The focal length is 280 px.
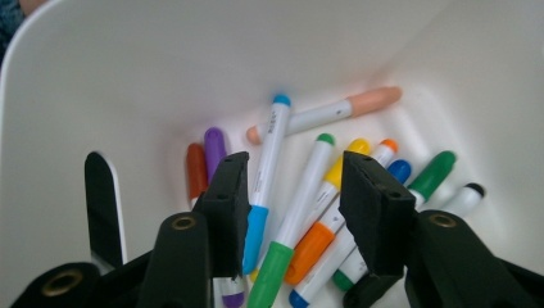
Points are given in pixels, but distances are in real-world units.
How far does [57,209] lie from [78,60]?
0.066 meters

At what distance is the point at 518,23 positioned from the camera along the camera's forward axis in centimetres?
16.0

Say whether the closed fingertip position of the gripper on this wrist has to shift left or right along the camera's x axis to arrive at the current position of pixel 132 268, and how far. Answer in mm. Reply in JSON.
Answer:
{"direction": "left", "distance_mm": 41}

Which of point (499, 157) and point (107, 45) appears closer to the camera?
point (107, 45)

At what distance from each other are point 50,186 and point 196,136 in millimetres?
129

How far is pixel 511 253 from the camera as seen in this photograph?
0.645 ft

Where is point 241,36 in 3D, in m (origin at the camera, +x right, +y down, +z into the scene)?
(-0.017, -0.066, 0.156)

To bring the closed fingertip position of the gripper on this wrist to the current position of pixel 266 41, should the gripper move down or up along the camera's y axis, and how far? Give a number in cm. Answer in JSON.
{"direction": "up", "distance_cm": 7.3}

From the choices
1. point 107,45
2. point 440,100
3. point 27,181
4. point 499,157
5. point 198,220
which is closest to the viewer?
point 198,220

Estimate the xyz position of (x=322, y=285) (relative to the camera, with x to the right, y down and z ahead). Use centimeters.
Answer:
(3.7, 9.4, 19.9)

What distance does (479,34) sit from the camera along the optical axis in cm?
17.8

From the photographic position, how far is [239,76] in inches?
7.35

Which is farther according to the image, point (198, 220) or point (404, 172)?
point (404, 172)

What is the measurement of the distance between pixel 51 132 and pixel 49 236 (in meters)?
0.041

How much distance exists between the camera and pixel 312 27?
166mm

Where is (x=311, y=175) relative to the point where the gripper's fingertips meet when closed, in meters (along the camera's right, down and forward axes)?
(0.022, 0.010, 0.103)

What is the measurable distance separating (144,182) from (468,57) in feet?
0.758

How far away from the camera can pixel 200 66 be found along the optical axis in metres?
0.167

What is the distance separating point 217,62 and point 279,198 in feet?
0.366

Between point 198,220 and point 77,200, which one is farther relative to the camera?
point 77,200

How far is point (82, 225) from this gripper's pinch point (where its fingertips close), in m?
0.089

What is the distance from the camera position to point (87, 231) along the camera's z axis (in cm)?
11.5

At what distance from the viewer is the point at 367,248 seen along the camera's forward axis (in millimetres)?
82

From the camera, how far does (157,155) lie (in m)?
0.194

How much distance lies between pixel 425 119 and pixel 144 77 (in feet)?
0.701

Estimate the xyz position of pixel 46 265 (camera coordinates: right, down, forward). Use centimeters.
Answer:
(-7.6, 3.7, 9.3)

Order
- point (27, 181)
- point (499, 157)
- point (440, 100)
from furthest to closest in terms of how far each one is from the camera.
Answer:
point (440, 100)
point (499, 157)
point (27, 181)
